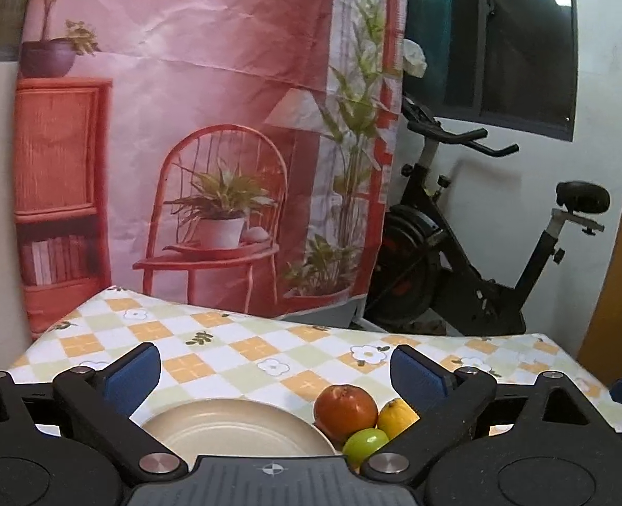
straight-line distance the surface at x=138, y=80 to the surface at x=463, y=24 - 1676 millimetres
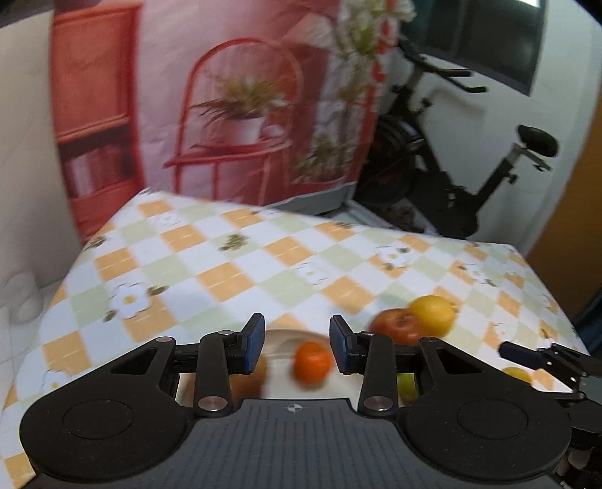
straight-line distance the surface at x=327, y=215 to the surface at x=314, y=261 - 1075 millimetres
